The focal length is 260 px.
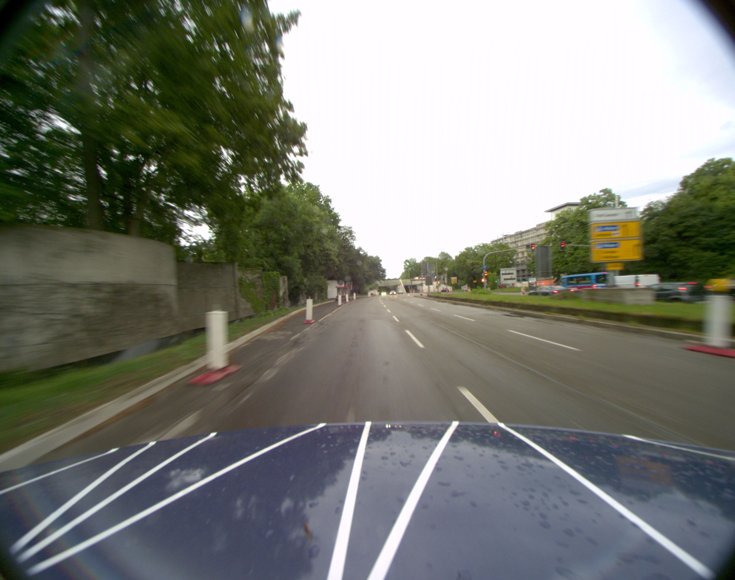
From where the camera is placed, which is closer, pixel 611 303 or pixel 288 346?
pixel 288 346

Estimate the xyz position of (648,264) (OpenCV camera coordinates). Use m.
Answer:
(31.05, -3.17, 28.65)

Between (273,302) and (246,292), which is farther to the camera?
(273,302)

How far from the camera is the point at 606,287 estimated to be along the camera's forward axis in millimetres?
22311

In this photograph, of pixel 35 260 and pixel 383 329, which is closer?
pixel 35 260

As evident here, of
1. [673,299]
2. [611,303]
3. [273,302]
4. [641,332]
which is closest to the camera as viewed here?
[641,332]

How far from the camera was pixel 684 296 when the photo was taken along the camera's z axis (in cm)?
1358

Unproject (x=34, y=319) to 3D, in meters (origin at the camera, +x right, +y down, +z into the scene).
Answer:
(-8.33, 0.66, 6.42)

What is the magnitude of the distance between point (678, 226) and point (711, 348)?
32.3 m

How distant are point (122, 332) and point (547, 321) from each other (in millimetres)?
16542

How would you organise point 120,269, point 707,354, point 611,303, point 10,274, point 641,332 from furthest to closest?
point 611,303 > point 641,332 > point 120,269 > point 10,274 > point 707,354

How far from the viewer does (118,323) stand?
7606 millimetres

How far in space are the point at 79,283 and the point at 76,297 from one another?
39cm

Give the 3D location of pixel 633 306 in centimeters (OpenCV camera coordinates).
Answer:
(1117, 56, 1091)

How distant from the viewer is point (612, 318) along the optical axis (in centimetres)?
957

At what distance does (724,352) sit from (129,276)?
15.4 meters

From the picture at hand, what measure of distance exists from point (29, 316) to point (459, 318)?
15902mm

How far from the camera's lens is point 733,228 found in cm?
2435

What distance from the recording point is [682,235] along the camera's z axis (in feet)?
85.4

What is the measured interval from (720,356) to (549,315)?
6.88 m

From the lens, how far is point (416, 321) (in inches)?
553

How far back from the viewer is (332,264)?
41470 millimetres

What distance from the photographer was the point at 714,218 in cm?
2587
